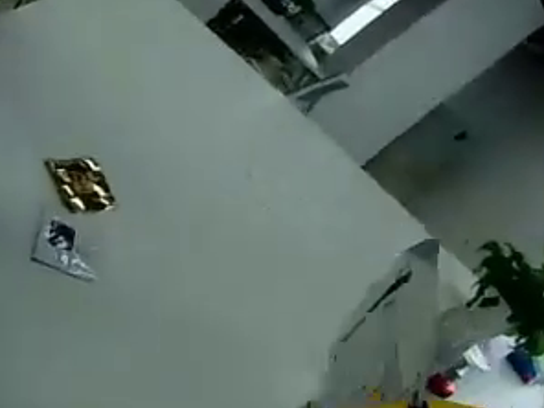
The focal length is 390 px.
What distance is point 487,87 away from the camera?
3505 millimetres

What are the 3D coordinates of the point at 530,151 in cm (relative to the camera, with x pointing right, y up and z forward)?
(215.6, 48.5, 275.7)

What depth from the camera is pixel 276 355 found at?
0.376m

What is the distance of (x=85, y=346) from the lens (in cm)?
24.0

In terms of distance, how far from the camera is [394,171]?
385.2 cm

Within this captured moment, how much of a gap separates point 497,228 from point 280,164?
8.416 ft

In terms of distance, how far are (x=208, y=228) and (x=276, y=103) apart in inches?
27.31

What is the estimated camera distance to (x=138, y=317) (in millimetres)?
295

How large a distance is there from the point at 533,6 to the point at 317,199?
3120mm

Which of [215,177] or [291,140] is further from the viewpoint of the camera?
[291,140]

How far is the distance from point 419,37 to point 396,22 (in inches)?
11.40

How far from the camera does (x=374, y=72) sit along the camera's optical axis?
2876mm

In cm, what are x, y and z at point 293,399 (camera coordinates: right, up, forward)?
(1.0, -18.5, 34.1)

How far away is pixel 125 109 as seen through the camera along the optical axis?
1.570 feet

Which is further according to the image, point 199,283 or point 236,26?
point 236,26

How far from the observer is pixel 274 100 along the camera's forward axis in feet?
3.538

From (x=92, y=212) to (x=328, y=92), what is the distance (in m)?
2.026

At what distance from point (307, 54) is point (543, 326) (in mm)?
2474

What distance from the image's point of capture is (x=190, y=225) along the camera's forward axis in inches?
16.93

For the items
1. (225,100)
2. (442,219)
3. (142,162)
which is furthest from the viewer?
(442,219)

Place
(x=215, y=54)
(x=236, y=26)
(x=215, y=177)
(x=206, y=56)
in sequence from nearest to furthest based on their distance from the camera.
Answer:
(x=215, y=177) → (x=206, y=56) → (x=215, y=54) → (x=236, y=26)

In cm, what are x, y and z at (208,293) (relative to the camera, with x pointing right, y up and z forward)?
(-6.6, -8.5, 37.7)

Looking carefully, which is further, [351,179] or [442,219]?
[442,219]
